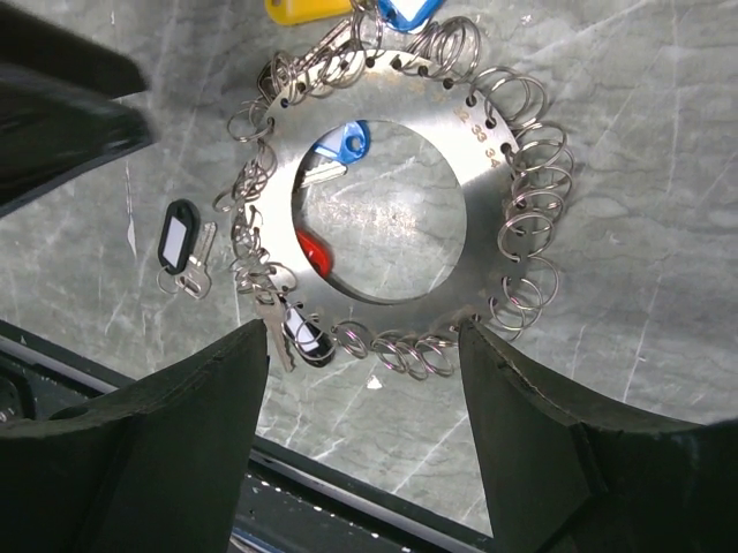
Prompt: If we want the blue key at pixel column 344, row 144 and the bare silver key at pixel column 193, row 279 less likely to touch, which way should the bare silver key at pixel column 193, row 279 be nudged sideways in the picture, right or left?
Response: left

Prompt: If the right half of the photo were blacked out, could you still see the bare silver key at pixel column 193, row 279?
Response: yes

